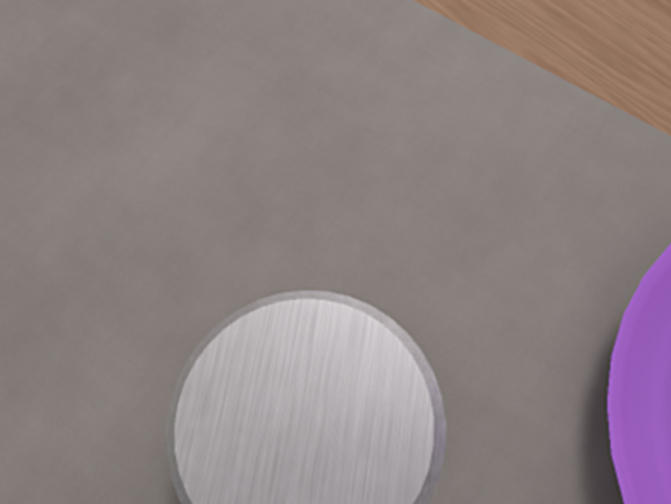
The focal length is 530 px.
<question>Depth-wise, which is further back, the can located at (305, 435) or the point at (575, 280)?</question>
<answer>point at (575, 280)</answer>
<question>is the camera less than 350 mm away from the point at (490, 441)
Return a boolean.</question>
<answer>True</answer>
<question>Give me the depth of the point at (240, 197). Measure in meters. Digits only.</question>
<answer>0.220</answer>
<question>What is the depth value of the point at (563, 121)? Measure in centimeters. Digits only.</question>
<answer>22.5</answer>
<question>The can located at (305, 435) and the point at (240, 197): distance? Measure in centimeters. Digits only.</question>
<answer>10.7</answer>
